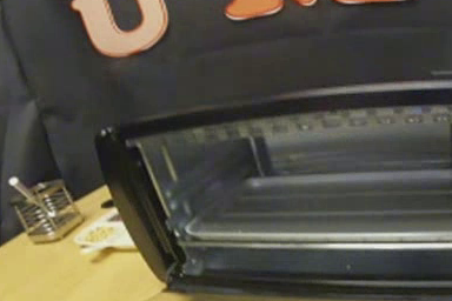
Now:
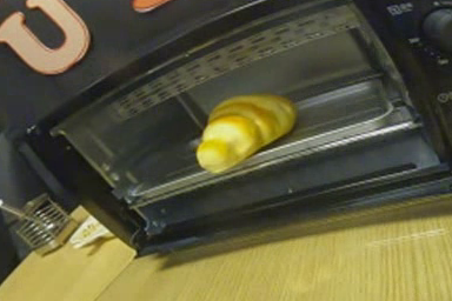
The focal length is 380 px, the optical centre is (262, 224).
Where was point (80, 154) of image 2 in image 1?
[148, 174]
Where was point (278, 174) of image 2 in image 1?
[346, 253]
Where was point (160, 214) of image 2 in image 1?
[204, 255]
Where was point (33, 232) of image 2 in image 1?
[36, 217]
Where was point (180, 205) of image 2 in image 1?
[231, 254]
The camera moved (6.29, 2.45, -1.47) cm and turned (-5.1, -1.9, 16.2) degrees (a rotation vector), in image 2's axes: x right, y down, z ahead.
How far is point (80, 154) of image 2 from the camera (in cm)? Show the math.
Same point in image 1: (148, 174)
Lens distortion: too large to triangulate
Depth ≈ 30.7 cm
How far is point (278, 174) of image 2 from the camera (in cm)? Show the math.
Same point in image 1: (346, 253)
Lens distortion: too large to triangulate
Depth ≈ 29.2 cm
